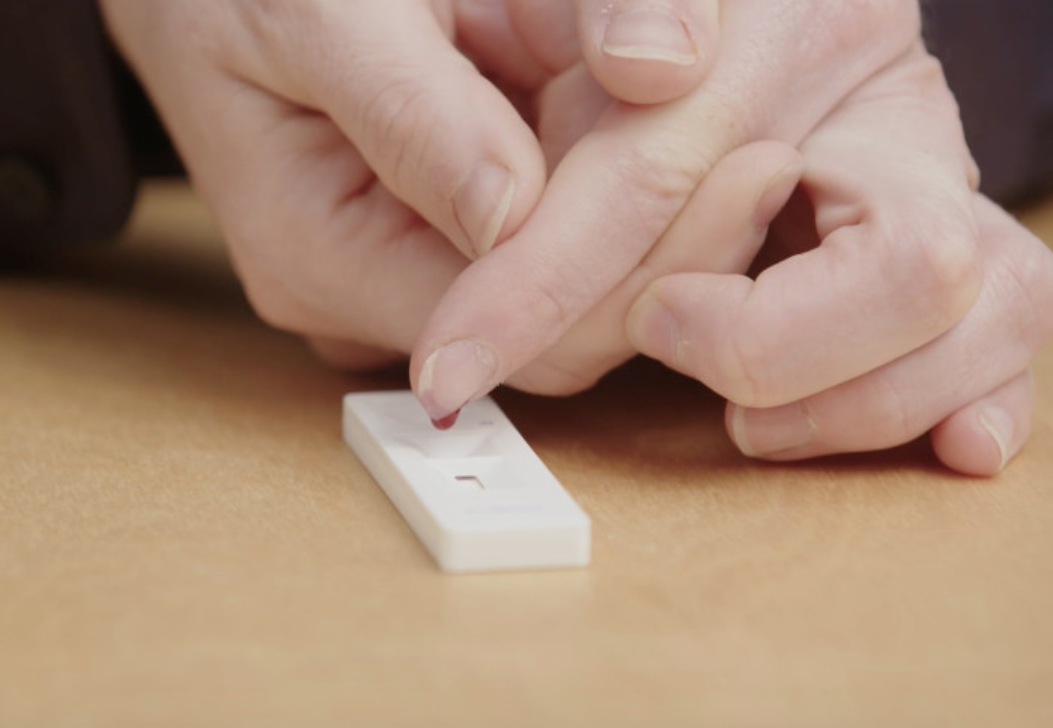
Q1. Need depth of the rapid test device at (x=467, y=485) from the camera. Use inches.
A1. 11.6 in.

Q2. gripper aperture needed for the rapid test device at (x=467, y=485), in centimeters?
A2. 2.2 cm.

